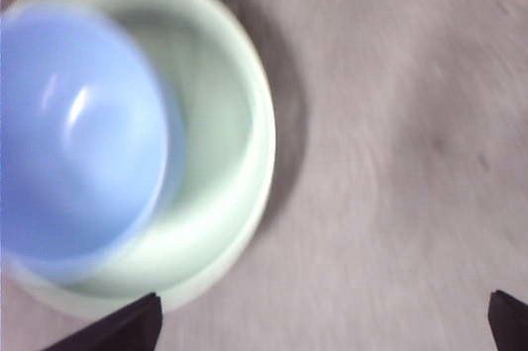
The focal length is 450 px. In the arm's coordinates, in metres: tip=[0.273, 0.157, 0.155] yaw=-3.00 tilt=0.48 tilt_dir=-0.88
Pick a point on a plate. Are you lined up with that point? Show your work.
Plate: at (222, 160)
Spot straight below the gripper: (385, 260)
Offset right in the image ≈ -0.094 m
Offset up in the image ≈ 0.056 m
Image right, in the arm's axes = (cos(yaw), sin(yaw)) = (cos(-3.00), sin(-3.00)) = (-0.990, -0.141)
Image up, in the arm's axes = (-sin(yaw), cos(yaw)) = (0.141, -0.990)
Move = offset right * image right + offset up * image up = -0.094 * (-0.990, -0.141) + 0.056 * (0.141, -0.990) = (0.101, -0.042) m
Goal = tip + move = (0.273, 0.157) + (0.101, -0.042) = (0.374, 0.115) m
Distance to move = sqrt(0.101^2 + (-0.042)^2) = 0.109 m
Lined up (within 0.02 m)? 0.109 >= 0.02, so no
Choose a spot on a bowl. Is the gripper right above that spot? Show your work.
Bowl: at (74, 131)
Spot straight below the gripper: (385, 260)
Offset right in the image ≈ -0.186 m
Offset up in the image ≈ 0.073 m
Image right, in the arm's axes = (cos(yaw), sin(yaw)) = (cos(-3.00), sin(-3.00)) = (-0.990, -0.141)
Image up, in the arm's axes = (-sin(yaw), cos(yaw)) = (0.141, -0.990)
Move = offset right * image right + offset up * image up = -0.186 * (-0.990, -0.141) + 0.073 * (0.141, -0.990) = (0.194, -0.046) m
Goal = tip + move = (0.273, 0.157) + (0.194, -0.046) = (0.467, 0.111) m
Distance to move = sqrt(0.194^2 + (-0.046)^2) = 0.199 m
Lined up (within 0.02 m)? 0.199 >= 0.02, so no
